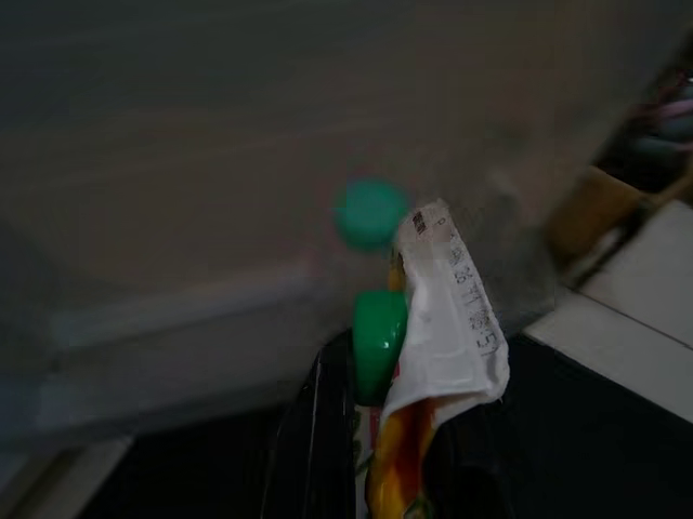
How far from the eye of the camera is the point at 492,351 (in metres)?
0.070

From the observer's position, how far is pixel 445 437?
0.066 m

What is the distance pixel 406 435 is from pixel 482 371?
17 mm

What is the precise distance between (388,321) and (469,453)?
0.097 feet

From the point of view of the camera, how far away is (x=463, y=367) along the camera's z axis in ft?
0.228

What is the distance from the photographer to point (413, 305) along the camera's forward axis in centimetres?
8.1

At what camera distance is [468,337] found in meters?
0.073

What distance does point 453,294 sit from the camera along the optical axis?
0.080 m

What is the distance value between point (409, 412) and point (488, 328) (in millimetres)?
19

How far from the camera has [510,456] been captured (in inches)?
2.56

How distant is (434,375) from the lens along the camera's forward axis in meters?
0.070

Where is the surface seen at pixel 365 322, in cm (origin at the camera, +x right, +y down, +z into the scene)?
(0.4, 1.4, 8.8)

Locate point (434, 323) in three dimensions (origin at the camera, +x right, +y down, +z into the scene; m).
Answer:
(0.015, 0.012, 0.077)

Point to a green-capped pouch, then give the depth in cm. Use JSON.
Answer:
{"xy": [433, 357], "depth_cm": 7.2}
